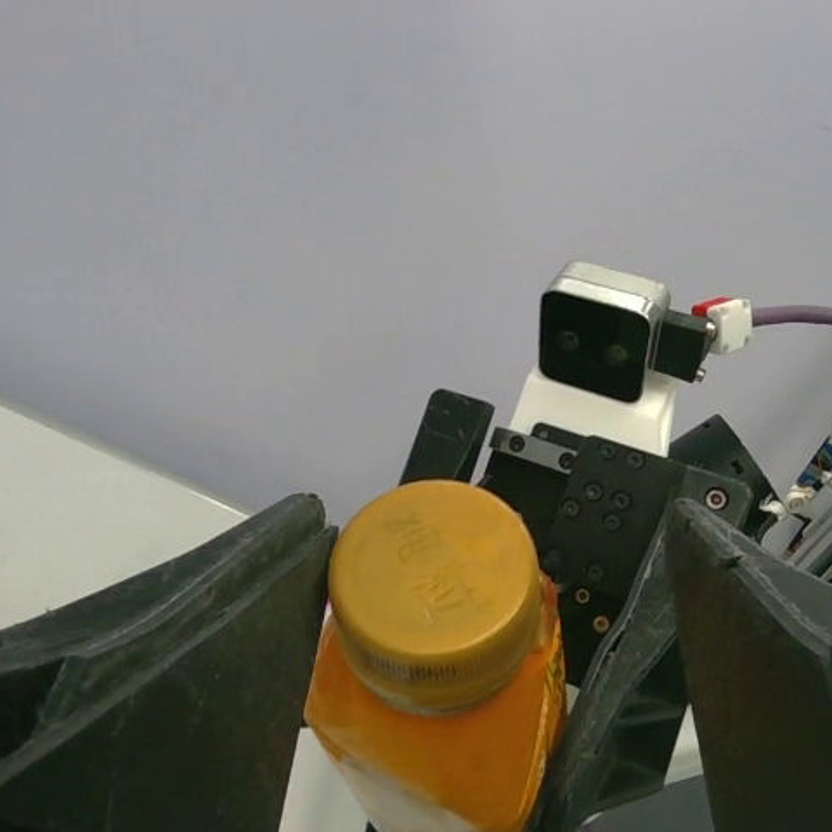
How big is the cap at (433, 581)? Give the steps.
Real size ≈ 4.2 cm
Edges: (411, 483), (462, 706)
Size in pixels = sqrt((462 - 411)^2 + (706 - 483)^2) = 229 px
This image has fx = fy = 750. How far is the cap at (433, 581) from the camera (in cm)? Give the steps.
Distance from the camera = focal length * real size / size in pixels = 750 * 4.2 / 229 = 13.8 cm
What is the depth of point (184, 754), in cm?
8.7
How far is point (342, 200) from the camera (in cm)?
62.7
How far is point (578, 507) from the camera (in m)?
0.260
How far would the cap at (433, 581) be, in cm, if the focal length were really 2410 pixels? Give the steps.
Distance from the camera = focal length * real size / size in pixels = 2410 * 4.2 / 229 = 44.2 cm
